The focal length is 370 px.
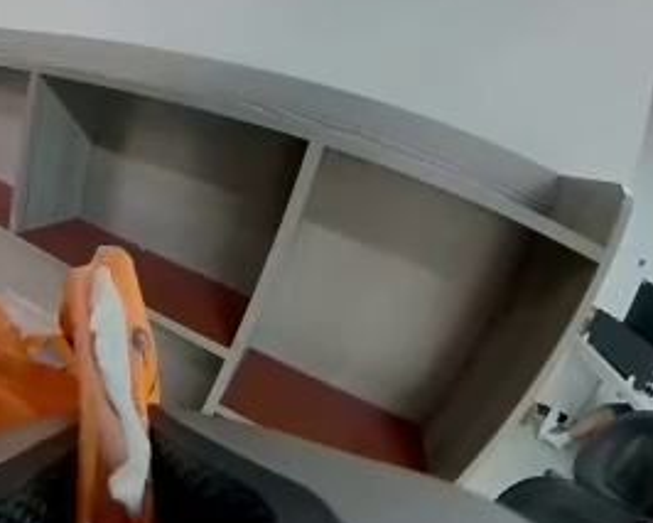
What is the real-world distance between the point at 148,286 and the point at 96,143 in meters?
0.23

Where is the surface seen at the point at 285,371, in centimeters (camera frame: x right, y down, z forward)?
(-4.5, 14.1, 48.2)

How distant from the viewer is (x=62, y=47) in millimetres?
382

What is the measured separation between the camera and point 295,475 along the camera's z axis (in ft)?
0.25

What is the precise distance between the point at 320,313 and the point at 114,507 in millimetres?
401

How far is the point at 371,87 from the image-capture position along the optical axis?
40.7cm

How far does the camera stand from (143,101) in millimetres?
414

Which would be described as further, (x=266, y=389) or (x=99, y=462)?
(x=266, y=389)

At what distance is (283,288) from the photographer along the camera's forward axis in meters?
0.47

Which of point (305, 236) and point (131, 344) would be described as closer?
point (131, 344)

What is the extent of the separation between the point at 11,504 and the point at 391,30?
47.3cm

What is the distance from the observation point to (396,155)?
0.996 feet

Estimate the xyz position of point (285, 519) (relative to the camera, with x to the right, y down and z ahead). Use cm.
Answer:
(-0.3, 4.6, 6.2)

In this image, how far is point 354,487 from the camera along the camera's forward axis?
0.246 ft

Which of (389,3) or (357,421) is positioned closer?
(389,3)

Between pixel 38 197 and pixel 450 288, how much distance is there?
1.683ft

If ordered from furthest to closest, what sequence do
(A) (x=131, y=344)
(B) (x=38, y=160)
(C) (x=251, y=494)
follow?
1. (B) (x=38, y=160)
2. (A) (x=131, y=344)
3. (C) (x=251, y=494)

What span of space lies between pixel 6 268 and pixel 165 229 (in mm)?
360

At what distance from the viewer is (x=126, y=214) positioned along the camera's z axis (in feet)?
1.50

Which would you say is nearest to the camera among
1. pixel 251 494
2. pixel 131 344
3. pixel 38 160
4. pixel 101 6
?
pixel 251 494

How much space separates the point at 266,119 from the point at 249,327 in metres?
0.18

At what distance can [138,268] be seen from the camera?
16.22 inches

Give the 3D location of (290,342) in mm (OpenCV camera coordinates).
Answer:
(-42, 104, 490)
